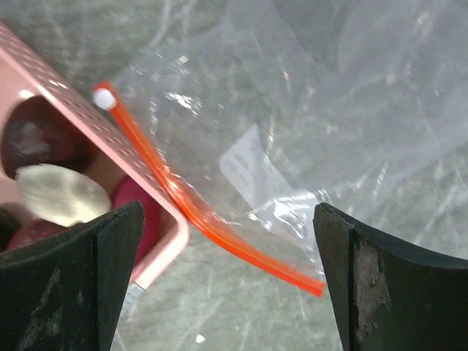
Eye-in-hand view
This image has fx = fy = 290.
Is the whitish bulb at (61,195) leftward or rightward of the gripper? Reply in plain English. Aligning the TCP with the whitish bulb at (61,195) requires a shift to the left.
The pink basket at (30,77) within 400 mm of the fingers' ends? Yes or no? yes
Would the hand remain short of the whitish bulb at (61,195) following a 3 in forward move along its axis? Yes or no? no
